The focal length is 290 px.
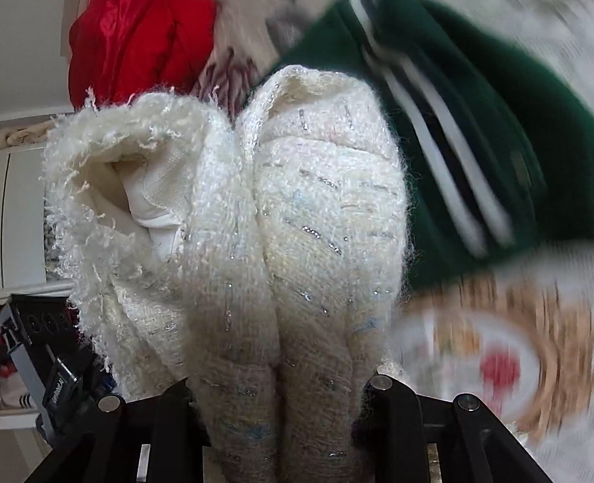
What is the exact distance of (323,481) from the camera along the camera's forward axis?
0.224 feet

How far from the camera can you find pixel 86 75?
2.205ft

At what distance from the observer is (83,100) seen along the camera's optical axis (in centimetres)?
71.3

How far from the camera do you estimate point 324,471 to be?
0.226 ft

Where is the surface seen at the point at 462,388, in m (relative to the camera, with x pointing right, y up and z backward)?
(0.156, -0.135, -0.219)

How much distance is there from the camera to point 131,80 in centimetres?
63.0

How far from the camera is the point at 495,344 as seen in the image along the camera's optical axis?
201 millimetres

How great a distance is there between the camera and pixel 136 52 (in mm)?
606

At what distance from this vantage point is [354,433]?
0.072m

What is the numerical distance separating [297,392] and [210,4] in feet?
3.067

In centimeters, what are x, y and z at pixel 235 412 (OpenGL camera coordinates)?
(-1.7, -4.6, -7.0)

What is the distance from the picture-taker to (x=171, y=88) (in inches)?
25.48

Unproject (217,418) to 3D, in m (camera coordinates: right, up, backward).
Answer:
(-0.022, -0.049, -0.069)
